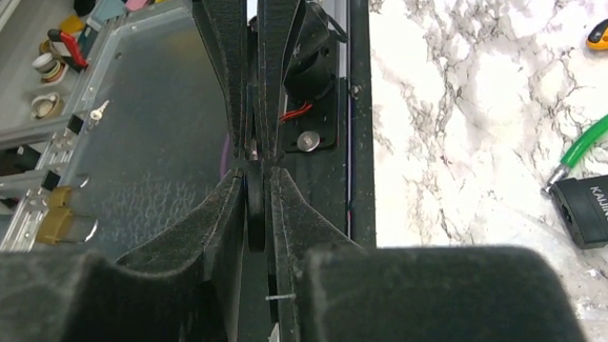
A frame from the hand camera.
Compute the distance between the fingertips and the black padlock at 581,200. Report lengths in centimeters. Tell me briefly. 32.4 cm.
